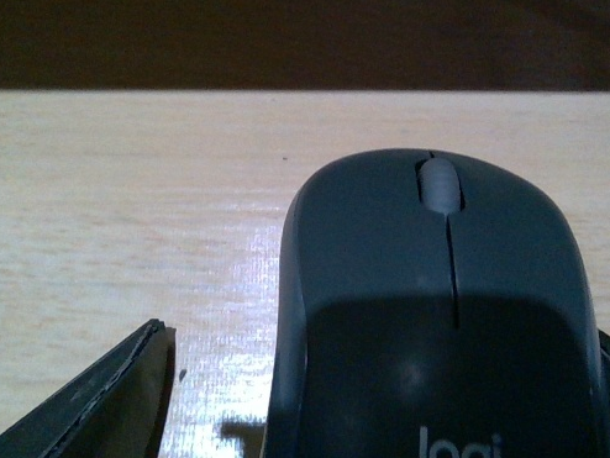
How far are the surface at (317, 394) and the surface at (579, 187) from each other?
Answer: about 9.2 centimetres
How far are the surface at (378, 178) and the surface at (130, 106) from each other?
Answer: about 7.7 centimetres
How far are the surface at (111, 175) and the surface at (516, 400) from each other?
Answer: about 10.5 centimetres
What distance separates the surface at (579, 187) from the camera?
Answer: about 12.4 centimetres
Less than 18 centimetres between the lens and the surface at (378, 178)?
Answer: yes
